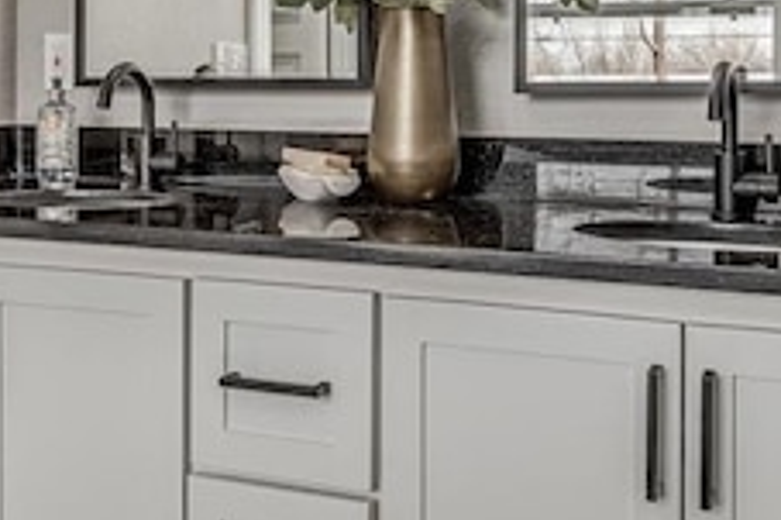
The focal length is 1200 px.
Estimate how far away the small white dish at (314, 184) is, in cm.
193.6
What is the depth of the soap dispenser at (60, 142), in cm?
213.1
